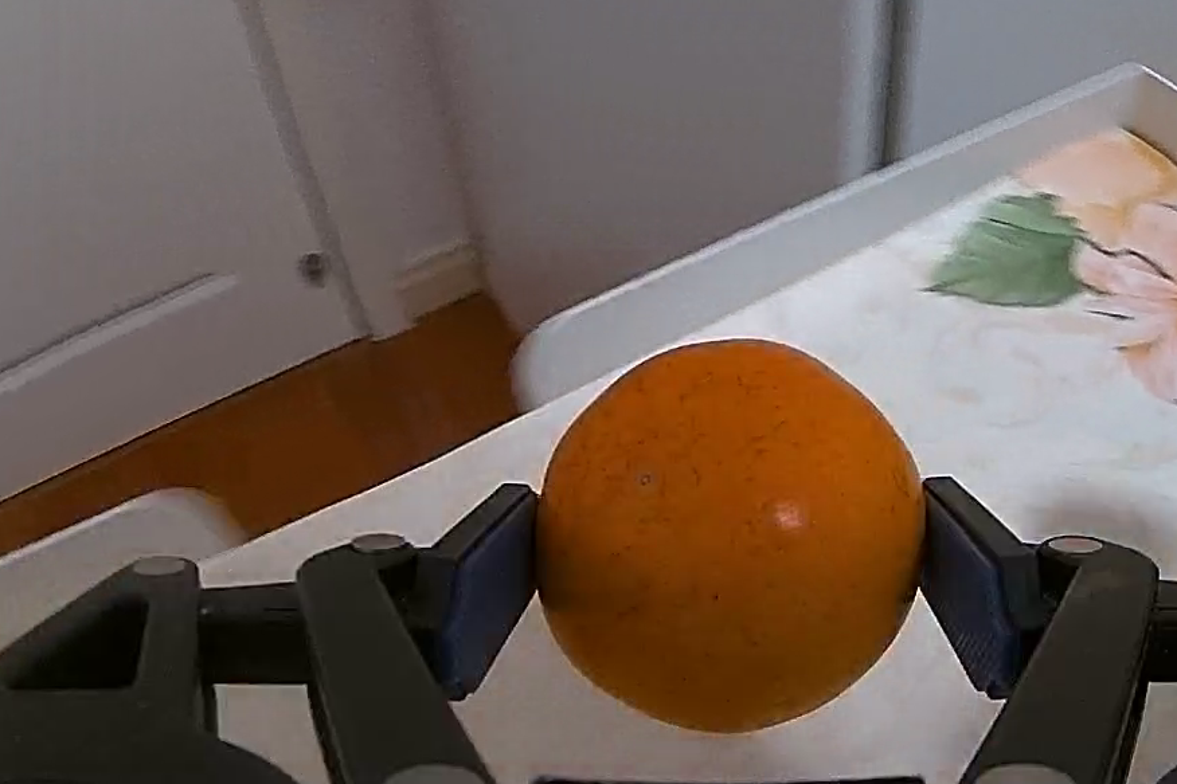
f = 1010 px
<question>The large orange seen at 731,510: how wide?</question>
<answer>About 5.3 cm.</answer>
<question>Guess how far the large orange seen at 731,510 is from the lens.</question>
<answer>Its depth is about 12.3 cm.</answer>
